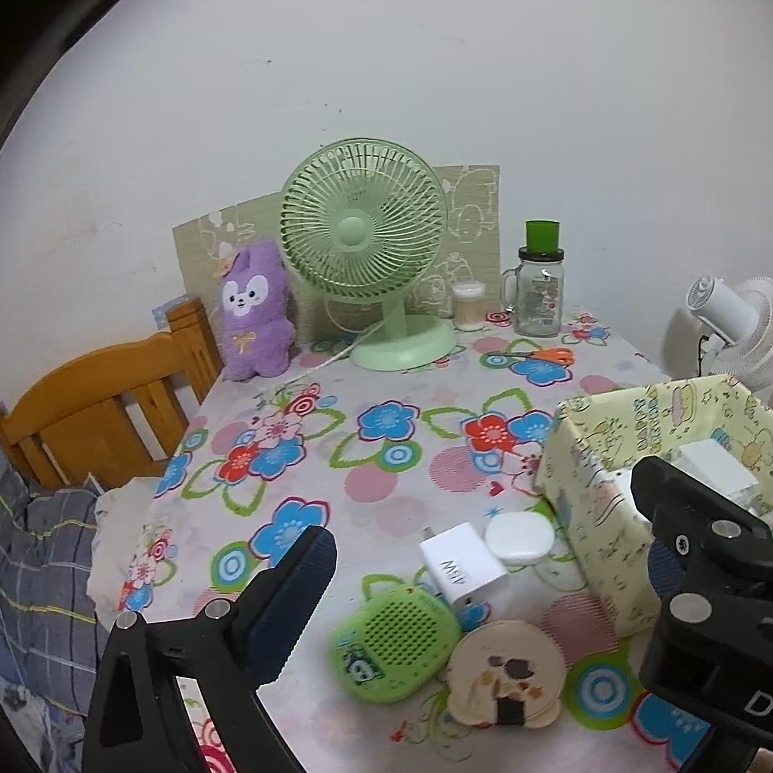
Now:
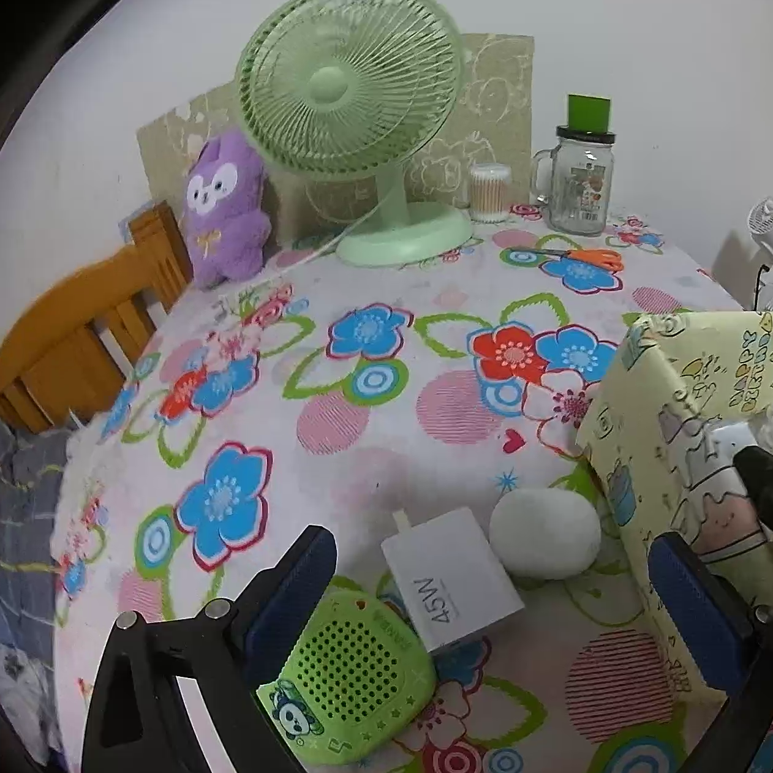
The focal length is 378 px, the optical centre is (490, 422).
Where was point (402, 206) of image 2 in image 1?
[402, 321]
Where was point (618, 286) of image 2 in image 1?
[569, 377]
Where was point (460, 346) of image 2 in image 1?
[455, 430]
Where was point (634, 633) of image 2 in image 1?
[583, 595]
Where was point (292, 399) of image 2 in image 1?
[337, 468]
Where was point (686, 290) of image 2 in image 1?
[623, 372]
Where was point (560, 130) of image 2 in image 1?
[521, 253]
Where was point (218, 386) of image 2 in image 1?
[272, 459]
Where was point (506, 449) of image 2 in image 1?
[491, 493]
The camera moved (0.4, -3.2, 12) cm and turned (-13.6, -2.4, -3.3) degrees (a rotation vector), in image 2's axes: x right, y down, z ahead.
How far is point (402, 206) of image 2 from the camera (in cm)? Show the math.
In image 1: (402, 321)
Lens distortion: too large to triangulate
Depth by eye ≈ 38.4 cm
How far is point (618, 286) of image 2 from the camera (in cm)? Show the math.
In image 1: (569, 377)
Lens distortion: too large to triangulate
Depth by eye ≈ 34.4 cm
